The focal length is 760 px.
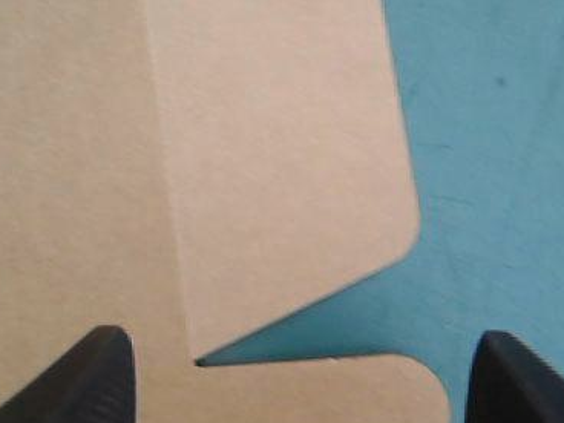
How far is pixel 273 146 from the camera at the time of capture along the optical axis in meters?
0.312

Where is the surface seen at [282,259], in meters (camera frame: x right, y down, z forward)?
(0.000, 0.019, 0.306)

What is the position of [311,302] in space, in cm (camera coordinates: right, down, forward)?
(1.2, 3.6, 30.4)

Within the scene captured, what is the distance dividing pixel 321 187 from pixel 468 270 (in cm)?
6.8

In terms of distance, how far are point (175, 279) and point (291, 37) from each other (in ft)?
0.368

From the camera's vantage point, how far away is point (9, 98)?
1.034ft

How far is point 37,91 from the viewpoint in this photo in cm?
31.6

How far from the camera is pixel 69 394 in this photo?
0.096 m

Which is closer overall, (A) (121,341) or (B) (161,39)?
(A) (121,341)

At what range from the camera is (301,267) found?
30.5 centimetres

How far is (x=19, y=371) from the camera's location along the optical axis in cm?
30.2

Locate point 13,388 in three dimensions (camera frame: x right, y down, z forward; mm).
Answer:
(-105, 69, 301)

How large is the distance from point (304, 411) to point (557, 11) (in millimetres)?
197

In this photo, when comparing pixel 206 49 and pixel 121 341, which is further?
pixel 206 49

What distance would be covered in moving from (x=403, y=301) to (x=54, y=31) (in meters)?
0.183

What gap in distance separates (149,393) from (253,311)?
0.051 metres

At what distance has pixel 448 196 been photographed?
30.9 centimetres

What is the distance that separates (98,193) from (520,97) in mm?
179

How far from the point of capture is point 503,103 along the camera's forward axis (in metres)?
0.314

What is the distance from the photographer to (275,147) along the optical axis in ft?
1.023
